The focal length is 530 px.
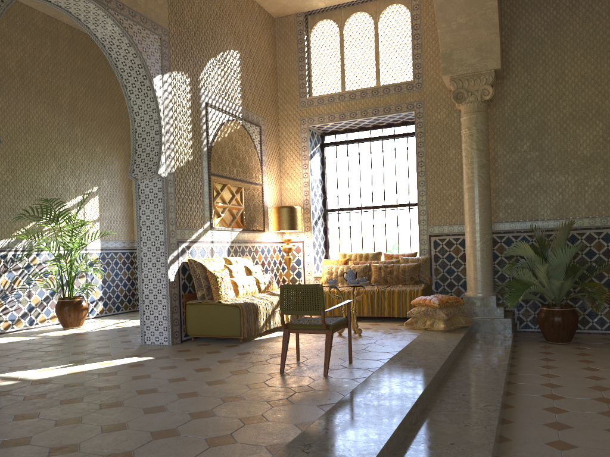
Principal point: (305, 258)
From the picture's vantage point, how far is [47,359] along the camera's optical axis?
8851 millimetres

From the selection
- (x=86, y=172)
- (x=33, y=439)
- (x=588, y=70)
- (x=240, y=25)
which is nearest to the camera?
(x=33, y=439)

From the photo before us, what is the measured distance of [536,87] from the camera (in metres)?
11.8

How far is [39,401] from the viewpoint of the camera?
20.1 ft

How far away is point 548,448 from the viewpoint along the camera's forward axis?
16.8ft

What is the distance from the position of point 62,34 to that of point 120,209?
490 cm

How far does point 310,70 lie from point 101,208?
705 centimetres

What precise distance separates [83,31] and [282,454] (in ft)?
46.9

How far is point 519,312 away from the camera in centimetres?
1202

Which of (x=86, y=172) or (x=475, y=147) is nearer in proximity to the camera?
(x=475, y=147)

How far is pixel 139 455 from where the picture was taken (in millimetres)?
4368

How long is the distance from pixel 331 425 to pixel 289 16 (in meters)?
12.2

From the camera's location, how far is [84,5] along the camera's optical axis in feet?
27.3

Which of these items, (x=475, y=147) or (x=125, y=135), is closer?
(x=475, y=147)

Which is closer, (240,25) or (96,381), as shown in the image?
(96,381)

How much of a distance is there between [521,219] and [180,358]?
8125 millimetres

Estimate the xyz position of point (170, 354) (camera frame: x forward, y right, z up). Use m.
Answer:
(8.86, -2.26, -1.62)

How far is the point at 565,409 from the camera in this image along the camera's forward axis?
633 cm

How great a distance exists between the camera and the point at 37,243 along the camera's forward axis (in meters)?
13.1

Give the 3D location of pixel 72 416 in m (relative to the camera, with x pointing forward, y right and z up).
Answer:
(5.51, -2.42, -1.66)

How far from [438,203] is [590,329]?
4.32 metres

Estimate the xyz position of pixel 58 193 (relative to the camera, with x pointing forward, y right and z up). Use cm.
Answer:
(1369, -641, 167)

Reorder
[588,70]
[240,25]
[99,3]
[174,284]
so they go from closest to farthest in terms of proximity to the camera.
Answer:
[99,3], [174,284], [588,70], [240,25]
